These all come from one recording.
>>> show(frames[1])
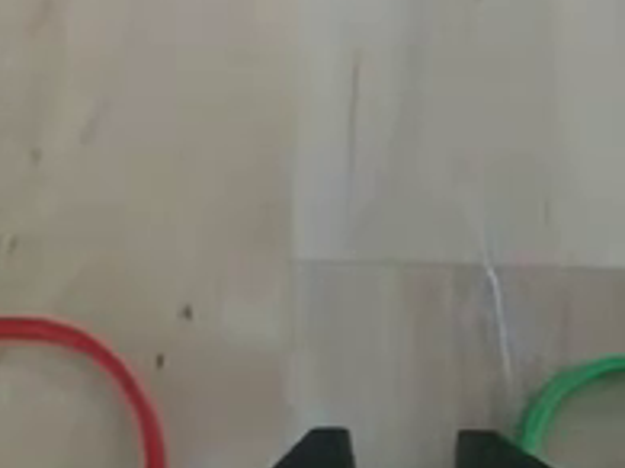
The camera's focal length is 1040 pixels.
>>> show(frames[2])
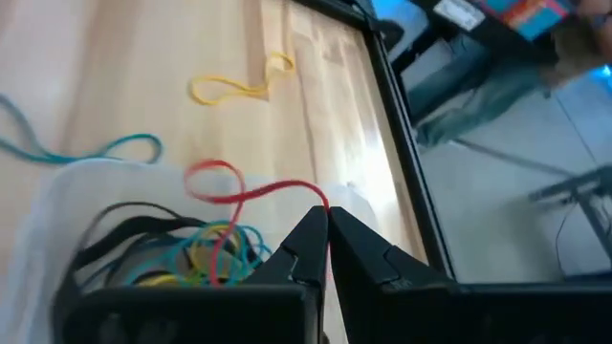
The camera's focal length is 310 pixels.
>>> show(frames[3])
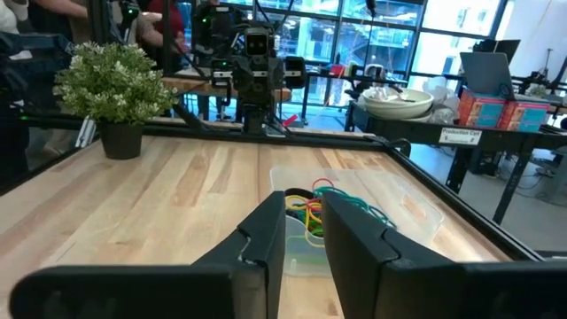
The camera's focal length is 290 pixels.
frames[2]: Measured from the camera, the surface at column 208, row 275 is 19.3cm away.
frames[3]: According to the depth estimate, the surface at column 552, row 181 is 263.5cm from the camera.
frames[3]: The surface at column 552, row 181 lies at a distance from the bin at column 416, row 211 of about 312.2cm.
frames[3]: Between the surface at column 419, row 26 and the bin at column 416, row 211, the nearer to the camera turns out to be the bin at column 416, row 211.
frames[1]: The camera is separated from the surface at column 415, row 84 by 13.6cm.
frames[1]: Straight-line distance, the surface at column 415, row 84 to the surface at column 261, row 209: 2.6cm.
